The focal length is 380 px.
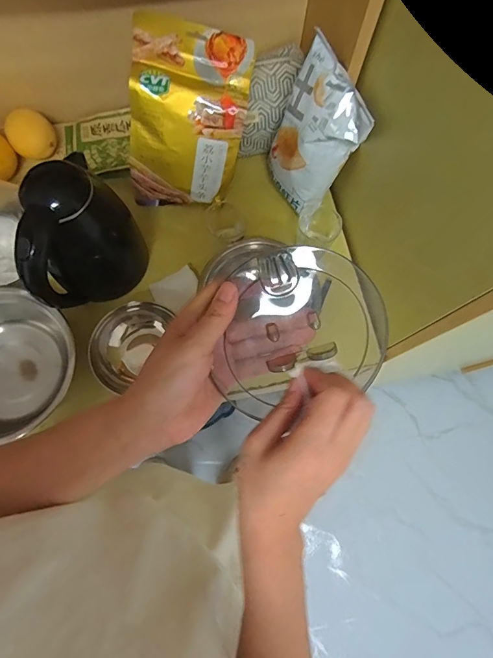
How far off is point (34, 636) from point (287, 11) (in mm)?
851

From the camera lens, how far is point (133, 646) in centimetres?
22.3

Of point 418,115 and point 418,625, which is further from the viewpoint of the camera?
point 418,625

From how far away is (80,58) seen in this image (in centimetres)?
68.1

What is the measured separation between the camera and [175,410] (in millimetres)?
266

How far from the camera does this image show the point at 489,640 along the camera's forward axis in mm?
1220

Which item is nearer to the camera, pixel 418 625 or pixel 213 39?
pixel 213 39

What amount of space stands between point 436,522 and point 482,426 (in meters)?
0.392

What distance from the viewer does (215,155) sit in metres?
0.610

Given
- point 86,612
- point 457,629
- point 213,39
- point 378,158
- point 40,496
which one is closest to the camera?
point 86,612

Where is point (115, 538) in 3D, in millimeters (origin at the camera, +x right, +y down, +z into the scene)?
(-99, 159, 289)

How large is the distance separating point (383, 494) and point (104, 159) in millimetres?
1409

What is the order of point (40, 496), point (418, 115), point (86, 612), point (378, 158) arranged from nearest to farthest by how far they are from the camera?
point (86, 612), point (40, 496), point (418, 115), point (378, 158)

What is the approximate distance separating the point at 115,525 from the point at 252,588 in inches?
4.52

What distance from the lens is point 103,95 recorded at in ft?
2.402

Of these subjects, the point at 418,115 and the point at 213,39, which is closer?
the point at 213,39

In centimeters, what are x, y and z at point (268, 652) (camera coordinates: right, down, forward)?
(1.5, 22.3, 26.3)

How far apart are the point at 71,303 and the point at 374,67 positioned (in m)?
0.567

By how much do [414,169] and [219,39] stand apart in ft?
1.180

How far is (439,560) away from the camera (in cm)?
135.1

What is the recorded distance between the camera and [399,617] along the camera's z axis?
131.1 cm

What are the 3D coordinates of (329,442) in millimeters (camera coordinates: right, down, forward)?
(56, 76, 256)

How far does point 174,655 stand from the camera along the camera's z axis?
229mm
